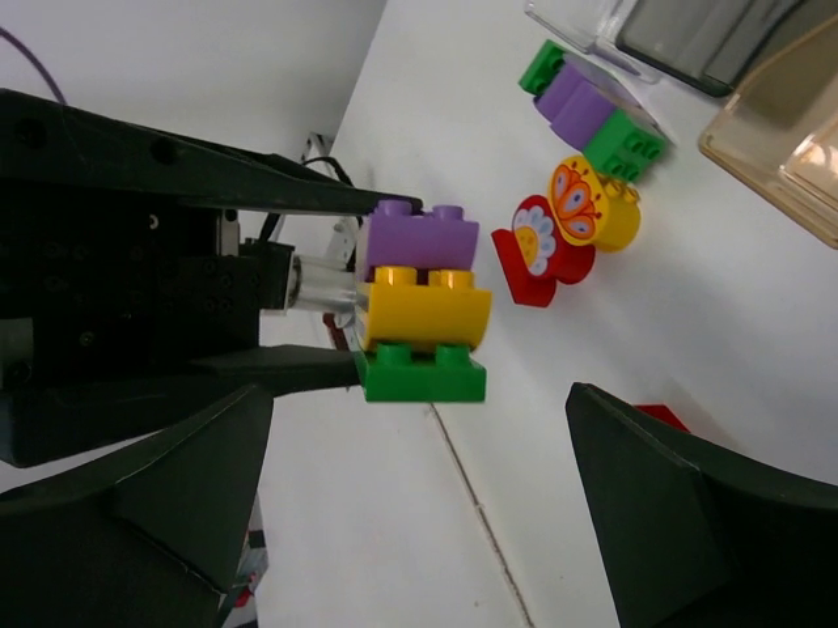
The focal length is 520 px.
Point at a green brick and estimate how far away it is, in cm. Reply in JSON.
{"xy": [397, 373], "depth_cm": 13.0}
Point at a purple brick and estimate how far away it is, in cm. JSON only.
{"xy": [435, 241], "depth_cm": 14.7}
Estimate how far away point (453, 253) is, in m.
0.149
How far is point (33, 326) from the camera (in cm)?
15.7
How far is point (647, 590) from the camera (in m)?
0.098
